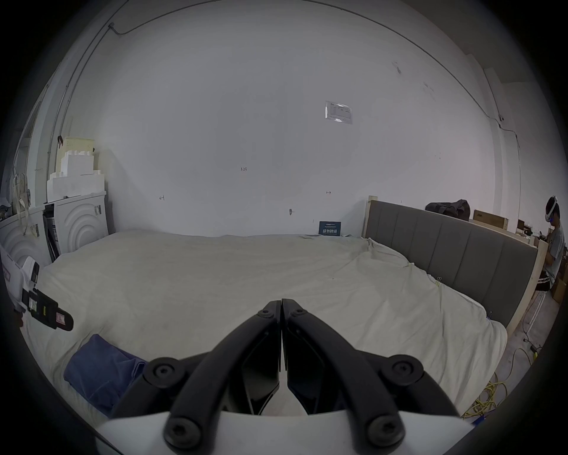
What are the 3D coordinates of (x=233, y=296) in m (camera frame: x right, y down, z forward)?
(-0.161, 0.216, 0.493)

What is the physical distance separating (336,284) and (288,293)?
18.9cm

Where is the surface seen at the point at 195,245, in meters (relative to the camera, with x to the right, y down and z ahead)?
(-0.510, 0.102, 0.880)

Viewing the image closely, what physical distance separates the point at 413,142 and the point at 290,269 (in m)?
1.635

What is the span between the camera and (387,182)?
122.6 cm

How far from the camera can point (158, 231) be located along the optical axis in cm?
107.6

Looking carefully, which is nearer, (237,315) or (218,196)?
(237,315)

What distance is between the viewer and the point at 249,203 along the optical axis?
1139 millimetres

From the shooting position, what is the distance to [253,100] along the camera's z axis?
95.6 cm

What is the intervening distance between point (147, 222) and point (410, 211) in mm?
1804

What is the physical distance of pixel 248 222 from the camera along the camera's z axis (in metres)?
1.169

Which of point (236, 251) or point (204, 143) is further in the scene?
point (204, 143)

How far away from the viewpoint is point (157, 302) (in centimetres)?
39.0

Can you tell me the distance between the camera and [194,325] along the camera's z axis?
34.8 cm

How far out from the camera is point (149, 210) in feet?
3.425

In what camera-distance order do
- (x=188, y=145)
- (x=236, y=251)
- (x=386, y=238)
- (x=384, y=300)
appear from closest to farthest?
(x=384, y=300) → (x=236, y=251) → (x=386, y=238) → (x=188, y=145)

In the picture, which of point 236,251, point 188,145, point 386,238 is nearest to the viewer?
point 236,251

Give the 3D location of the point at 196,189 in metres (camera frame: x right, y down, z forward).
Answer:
(-0.614, -0.273, 1.064)

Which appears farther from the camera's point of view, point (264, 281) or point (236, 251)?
point (236, 251)

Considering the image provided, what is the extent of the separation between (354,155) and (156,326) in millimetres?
1451

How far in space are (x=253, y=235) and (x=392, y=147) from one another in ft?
4.505

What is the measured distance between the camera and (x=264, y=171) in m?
1.099

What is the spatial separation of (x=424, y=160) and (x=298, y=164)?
1.337 meters
